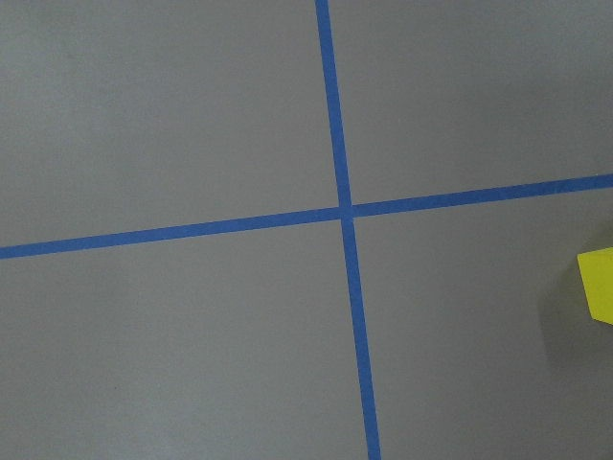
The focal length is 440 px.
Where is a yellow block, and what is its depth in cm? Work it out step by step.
Pixel: (595, 285)
Edge pixels: (594, 250), (594, 319)
Size in pixels = 319 − 250 = 69 px
Physical size ≈ 5.3 cm
Distance = focal length × physical size / size in pixels = 440 × 5.3 / 69 = 33.8 cm
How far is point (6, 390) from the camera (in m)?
0.382
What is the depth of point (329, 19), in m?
0.355
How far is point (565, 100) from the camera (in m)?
0.338
